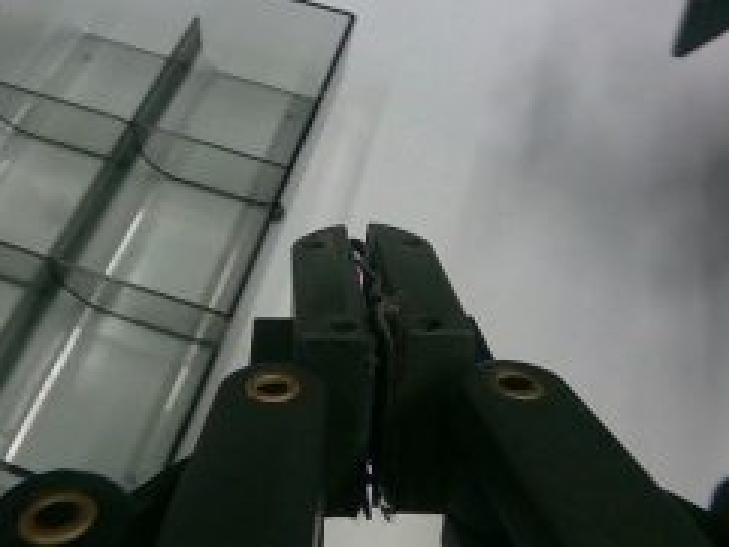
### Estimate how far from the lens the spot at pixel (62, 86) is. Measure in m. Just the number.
0.252

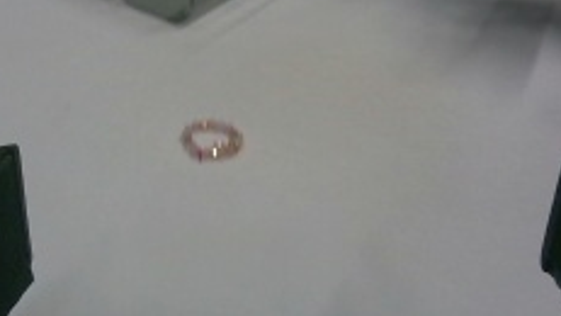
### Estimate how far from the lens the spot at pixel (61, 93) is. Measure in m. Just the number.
0.257

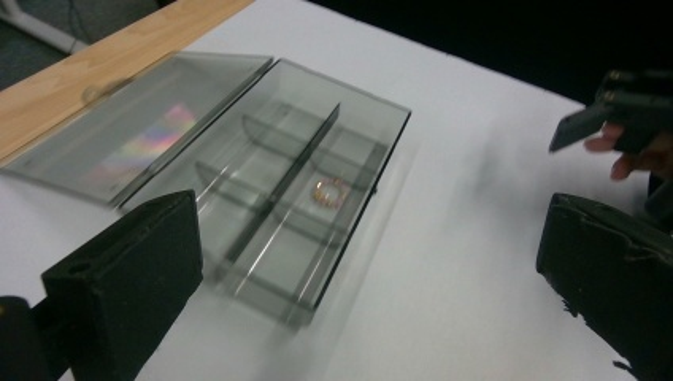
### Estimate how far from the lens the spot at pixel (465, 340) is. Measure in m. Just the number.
0.221

